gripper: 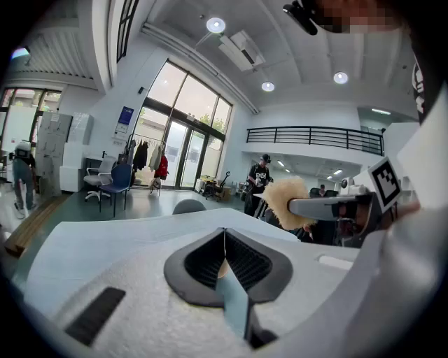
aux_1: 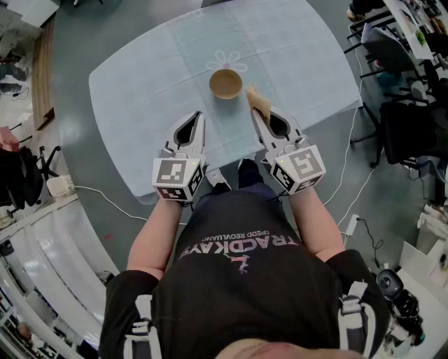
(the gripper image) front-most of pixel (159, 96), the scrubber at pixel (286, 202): the scrubber at pixel (286, 202)
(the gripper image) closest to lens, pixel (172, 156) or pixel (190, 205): pixel (190, 205)
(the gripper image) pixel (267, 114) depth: 5.03 m
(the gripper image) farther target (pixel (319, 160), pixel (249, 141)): pixel (249, 141)
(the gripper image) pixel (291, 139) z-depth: 4.19 m
